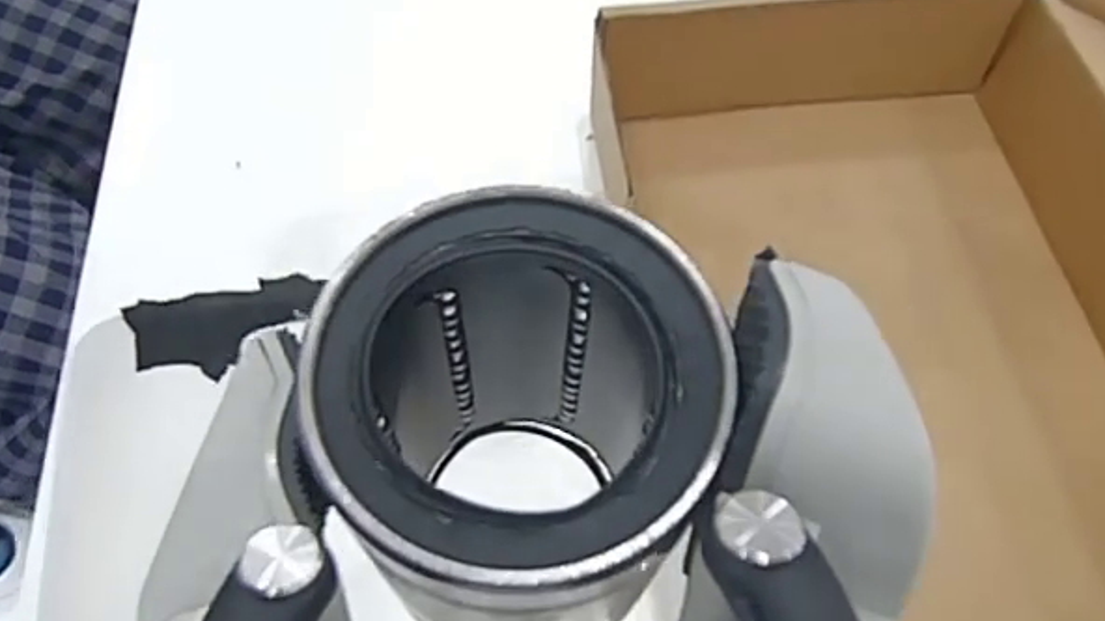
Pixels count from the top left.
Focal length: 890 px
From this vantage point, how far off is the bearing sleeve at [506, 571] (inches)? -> Roughly 3.8 inches.
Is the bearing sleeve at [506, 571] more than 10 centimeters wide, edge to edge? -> No.
